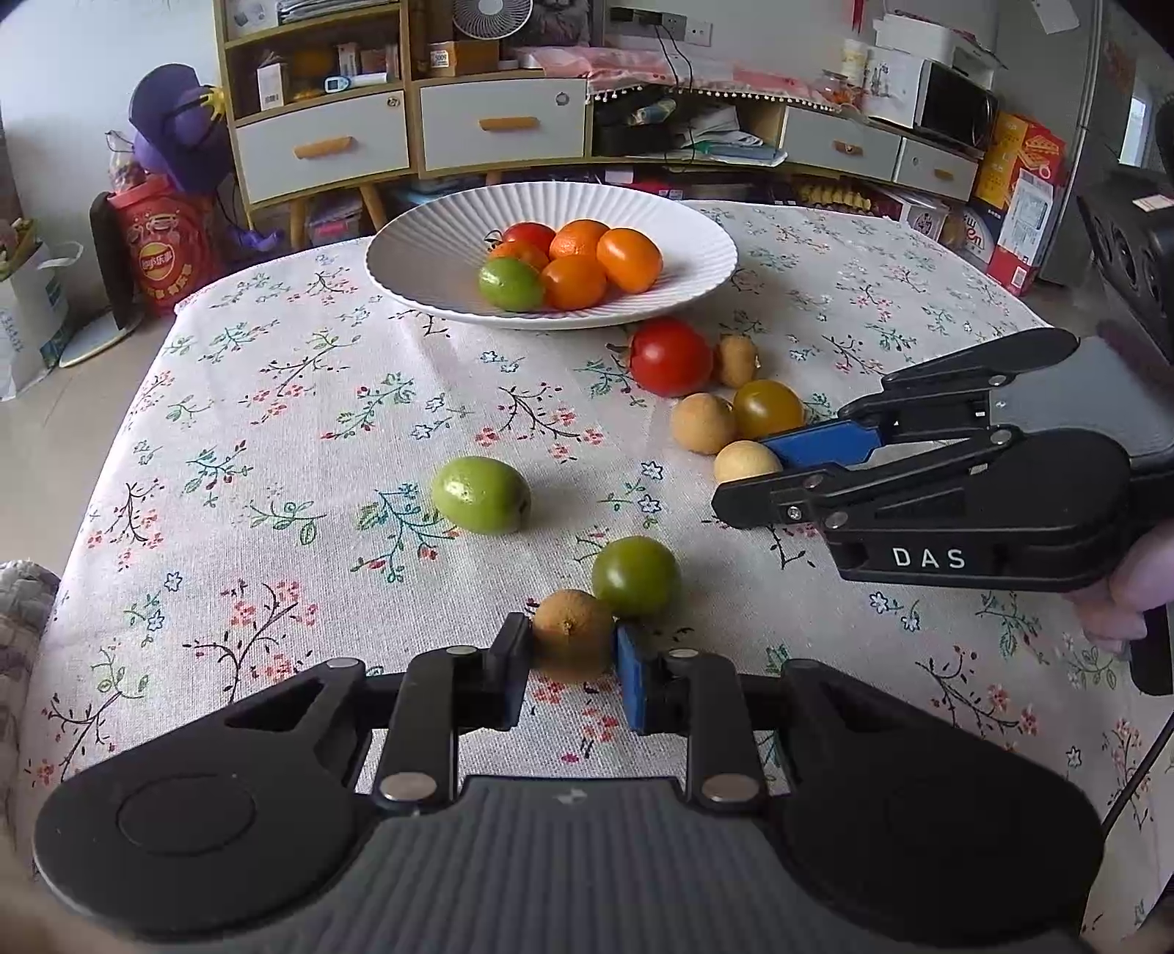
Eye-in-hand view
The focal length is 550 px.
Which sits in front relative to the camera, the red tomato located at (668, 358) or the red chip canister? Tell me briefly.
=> Going with the red tomato.
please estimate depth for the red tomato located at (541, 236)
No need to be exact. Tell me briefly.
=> That's 12 inches.
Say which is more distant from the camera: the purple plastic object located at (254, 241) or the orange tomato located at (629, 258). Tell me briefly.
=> The purple plastic object, it's more distant.
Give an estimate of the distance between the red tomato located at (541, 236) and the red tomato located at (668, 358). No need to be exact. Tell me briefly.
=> My estimate is 5 inches.
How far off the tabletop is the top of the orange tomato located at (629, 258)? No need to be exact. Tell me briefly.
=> It reaches 2 inches.
